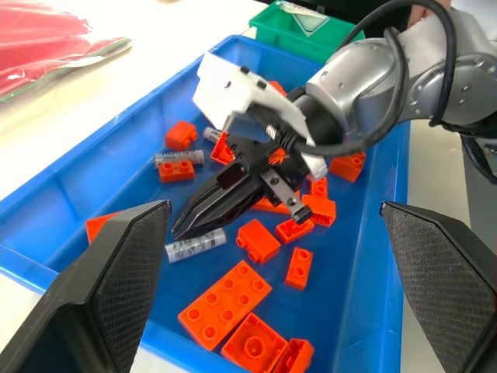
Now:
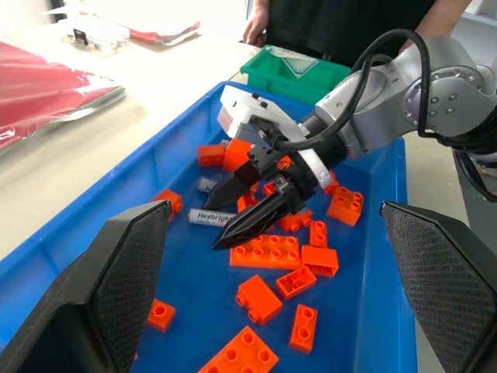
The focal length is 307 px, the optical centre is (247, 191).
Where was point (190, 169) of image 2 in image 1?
[197, 120]
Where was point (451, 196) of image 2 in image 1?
[452, 160]
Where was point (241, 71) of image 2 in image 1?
[250, 25]
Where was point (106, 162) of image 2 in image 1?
[114, 110]
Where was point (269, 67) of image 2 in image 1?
[278, 21]
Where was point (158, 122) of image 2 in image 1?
[165, 74]
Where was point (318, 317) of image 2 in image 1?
[314, 258]
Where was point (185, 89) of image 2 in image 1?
[193, 43]
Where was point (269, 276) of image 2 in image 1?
[270, 221]
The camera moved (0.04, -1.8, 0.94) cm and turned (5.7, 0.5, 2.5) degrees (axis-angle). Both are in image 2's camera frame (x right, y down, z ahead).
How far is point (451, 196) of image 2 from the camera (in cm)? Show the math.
Same point in image 1: (452, 160)
Lens distortion: small
Without the rotation = (452, 160) rotated by (-5.7, -0.5, -2.5) degrees = (446, 182)
Disparity in y = 182 - 196 = -14 px
Pixels from centre = 182 - 191 = -9 px
Depth = (focal length · move down - pixels from centre · move ahead) / disparity = (307 · (-1.8) - (-9) · 0.94) / (-14) = (-552.6 - (-8.46)) / (-14) = -544.14 / (-14) = 38.9 cm
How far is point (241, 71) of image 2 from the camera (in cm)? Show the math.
Same point in image 1: (250, 25)
Lens distortion: small
Without the rotation = (250, 25) rotated by (-5.7, -0.5, -2.5) degrees = (241, 63)
Disparity in y = 63 - 71 = -8 px, too small to triangulate
Depth by eye ≈ 39.1 cm
